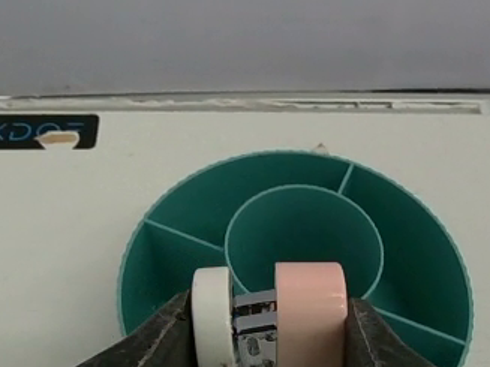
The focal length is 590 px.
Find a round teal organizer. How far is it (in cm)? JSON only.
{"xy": [250, 213], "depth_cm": 23.7}
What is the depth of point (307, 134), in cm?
43.0
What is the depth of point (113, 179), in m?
0.391
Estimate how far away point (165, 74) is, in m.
0.458
